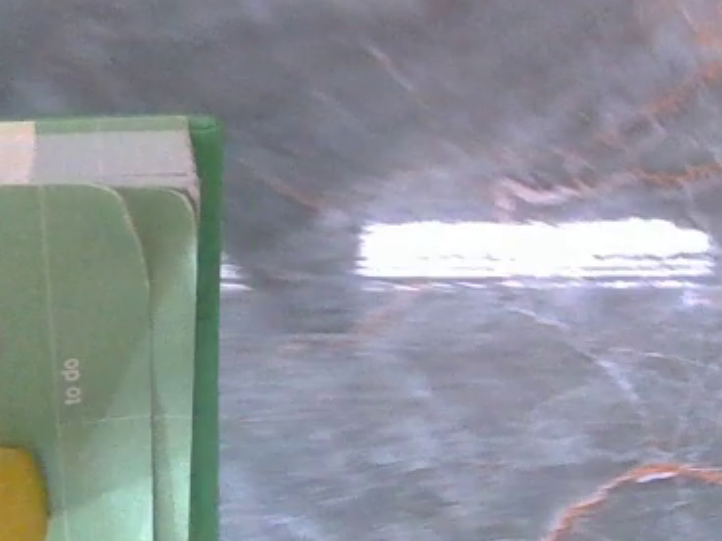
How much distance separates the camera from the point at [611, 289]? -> 14.3 centimetres.
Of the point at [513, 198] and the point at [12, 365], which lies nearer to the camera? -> The point at [12, 365].
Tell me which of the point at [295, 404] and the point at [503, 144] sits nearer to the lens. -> The point at [503, 144].
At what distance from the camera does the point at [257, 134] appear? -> 14.6 centimetres.
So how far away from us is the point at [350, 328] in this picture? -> 16.0 centimetres.
